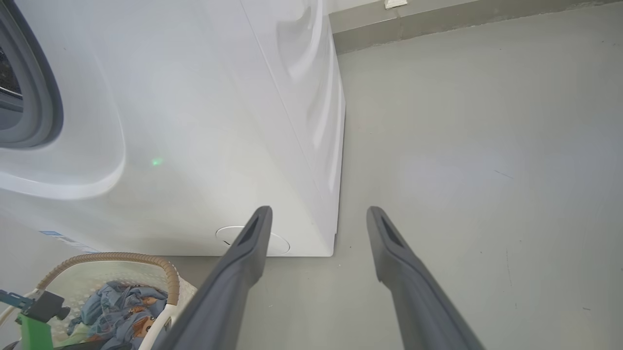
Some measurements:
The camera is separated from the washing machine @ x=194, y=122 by 170 mm.
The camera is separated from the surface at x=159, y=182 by 239 mm.
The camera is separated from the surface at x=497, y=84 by 519 mm.
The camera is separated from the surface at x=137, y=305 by 371 mm.
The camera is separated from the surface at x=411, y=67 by 649 mm.
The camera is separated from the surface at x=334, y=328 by 318 mm.
